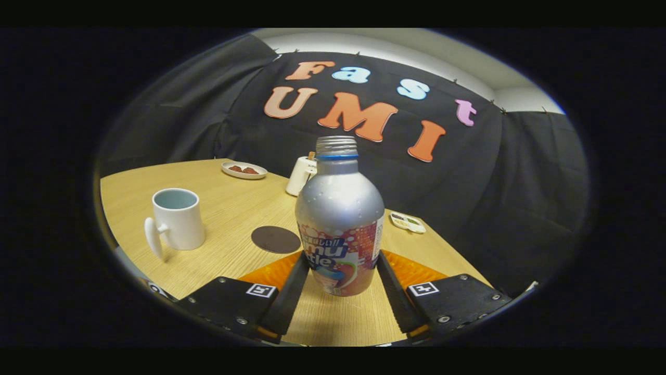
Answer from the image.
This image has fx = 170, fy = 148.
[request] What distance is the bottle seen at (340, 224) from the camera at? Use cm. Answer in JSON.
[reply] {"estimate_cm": 10}
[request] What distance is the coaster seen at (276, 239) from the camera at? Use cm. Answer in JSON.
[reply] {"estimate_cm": 34}
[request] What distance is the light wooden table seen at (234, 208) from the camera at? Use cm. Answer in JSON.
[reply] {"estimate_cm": 38}
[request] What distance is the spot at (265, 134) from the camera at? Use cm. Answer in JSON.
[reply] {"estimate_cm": 90}
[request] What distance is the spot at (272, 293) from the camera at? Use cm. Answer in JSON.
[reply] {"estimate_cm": 7}
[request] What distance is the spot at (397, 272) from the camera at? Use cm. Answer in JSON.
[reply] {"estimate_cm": 10}
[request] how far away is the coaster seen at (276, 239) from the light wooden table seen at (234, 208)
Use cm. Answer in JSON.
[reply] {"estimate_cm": 16}
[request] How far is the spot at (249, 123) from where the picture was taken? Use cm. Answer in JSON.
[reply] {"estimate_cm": 88}
